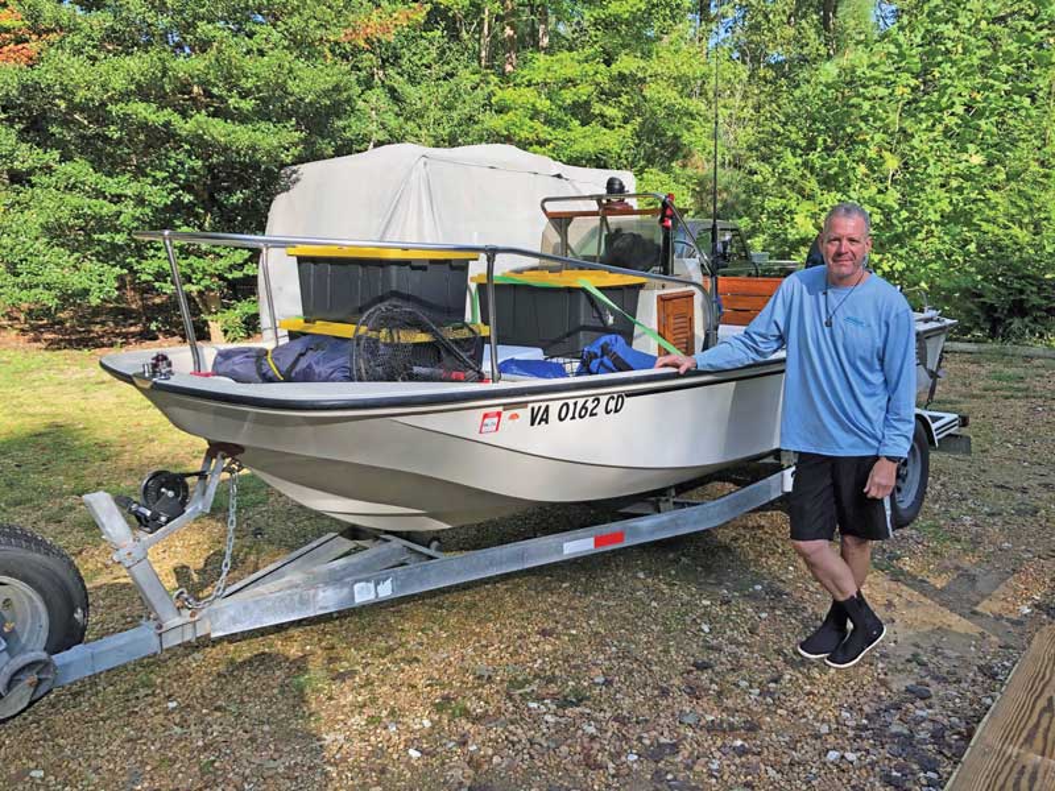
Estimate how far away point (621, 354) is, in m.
3.590
